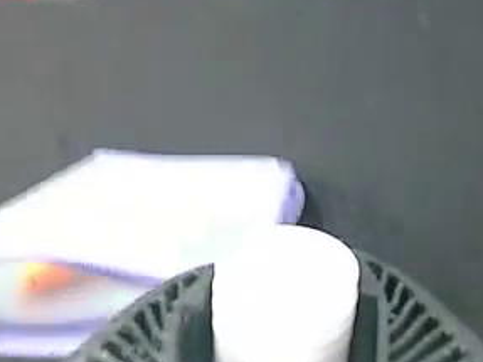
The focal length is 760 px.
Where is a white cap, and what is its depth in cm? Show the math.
Position in the image: (307, 322)
Endpoints: (213, 320), (351, 330)
Apparent size = √((351 - 213)² + (330 - 320)²) = 138 px
Real size ≈ 2.0 cm
Distance from the camera = focal length × real size / apparent size = 760 × 2.0 / 138 = 11.0 cm
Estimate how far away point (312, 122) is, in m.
0.438
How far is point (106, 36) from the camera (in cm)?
51.4
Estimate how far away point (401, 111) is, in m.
0.426
